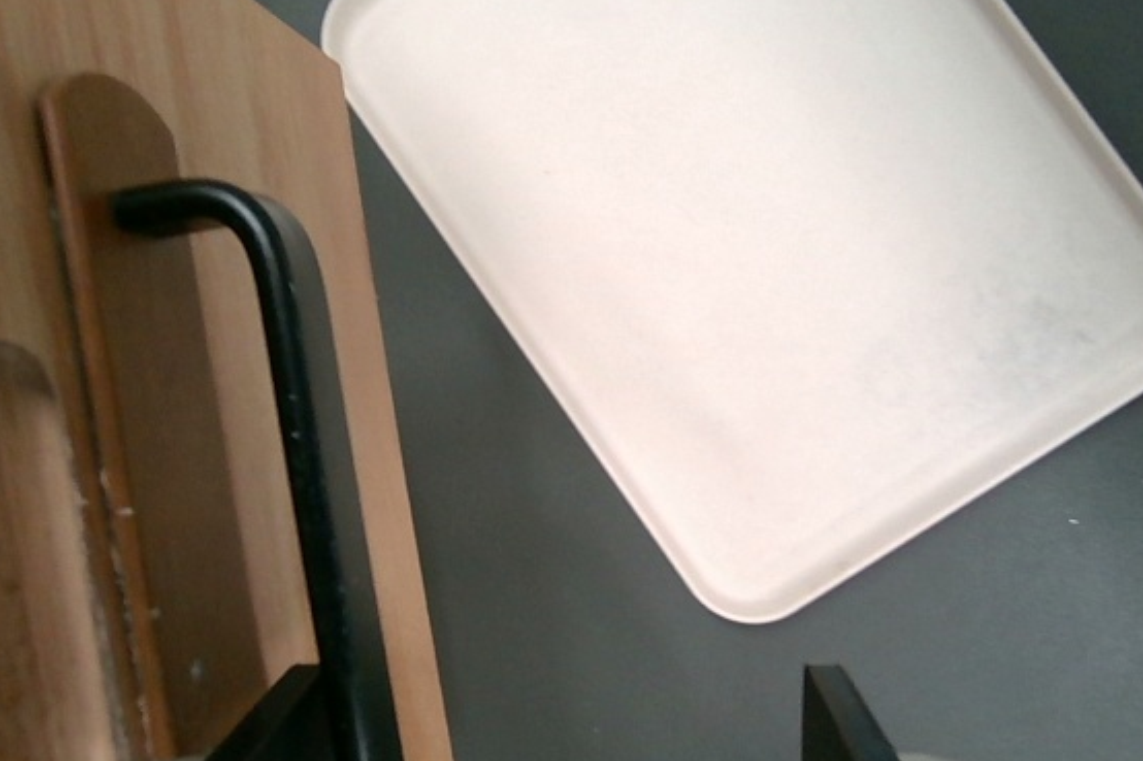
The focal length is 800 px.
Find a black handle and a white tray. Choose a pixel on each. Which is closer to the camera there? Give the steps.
Black handle: at (184, 205), depth ≈ 14.6 cm
White tray: at (799, 225), depth ≈ 38.2 cm
Comparison: 14.6 < 38.2
Closer: black handle
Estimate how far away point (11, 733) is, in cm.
12.7
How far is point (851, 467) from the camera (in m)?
0.389
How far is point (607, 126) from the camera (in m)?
0.392
